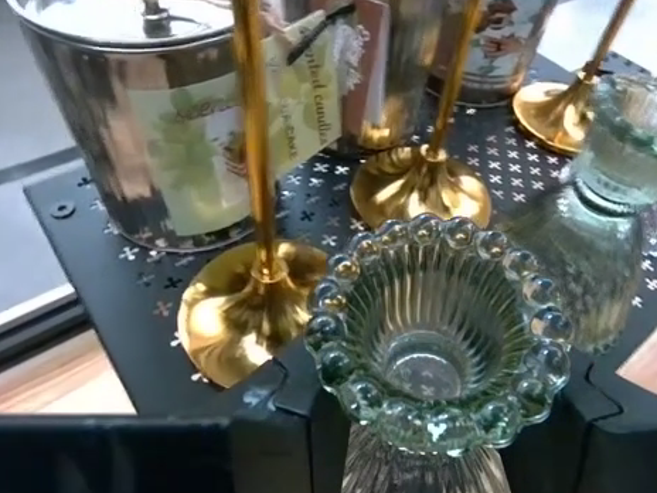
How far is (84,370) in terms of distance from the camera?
12.07 inches

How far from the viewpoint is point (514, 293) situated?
7.0cm

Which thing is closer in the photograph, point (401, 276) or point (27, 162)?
point (401, 276)

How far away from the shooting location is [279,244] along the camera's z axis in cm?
19.3

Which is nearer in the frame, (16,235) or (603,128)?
(603,128)

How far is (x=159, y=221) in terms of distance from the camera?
0.18 meters

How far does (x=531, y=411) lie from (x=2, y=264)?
1707 millimetres

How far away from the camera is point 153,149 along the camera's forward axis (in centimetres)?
15.4

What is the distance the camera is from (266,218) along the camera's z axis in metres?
0.14

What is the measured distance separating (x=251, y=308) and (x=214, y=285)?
2.1 cm

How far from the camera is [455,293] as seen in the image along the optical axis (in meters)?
0.08

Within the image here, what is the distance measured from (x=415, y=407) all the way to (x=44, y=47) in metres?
0.14

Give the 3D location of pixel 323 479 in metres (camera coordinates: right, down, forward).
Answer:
(-0.001, 0.036, 0.071)

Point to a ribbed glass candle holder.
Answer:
[435, 340]

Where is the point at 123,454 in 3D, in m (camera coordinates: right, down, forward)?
(-0.016, 0.016, 0.037)

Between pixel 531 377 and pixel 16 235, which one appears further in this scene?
pixel 16 235

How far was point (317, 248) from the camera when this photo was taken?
20.0cm

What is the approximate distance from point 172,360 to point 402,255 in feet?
0.39
